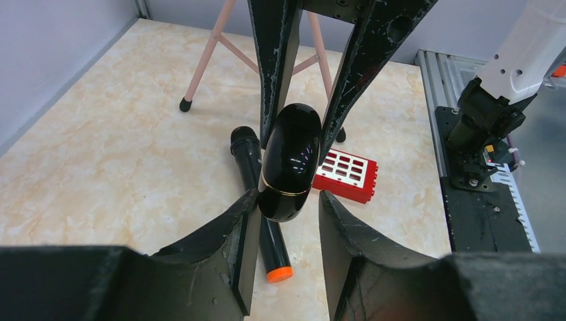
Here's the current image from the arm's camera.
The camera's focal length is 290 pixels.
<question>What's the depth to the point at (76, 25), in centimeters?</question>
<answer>Approx. 58.2 cm</answer>
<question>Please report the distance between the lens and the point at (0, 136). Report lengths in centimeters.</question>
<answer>Approx. 46.8 cm</answer>
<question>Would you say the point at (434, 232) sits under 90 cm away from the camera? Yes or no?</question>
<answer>Yes</answer>
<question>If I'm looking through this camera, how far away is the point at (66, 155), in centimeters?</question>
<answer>Approx. 46.1 cm</answer>
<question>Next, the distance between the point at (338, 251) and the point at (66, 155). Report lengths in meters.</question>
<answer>Approx. 0.532 m</answer>
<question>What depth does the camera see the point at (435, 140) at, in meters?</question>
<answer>Approx. 0.545 m</answer>
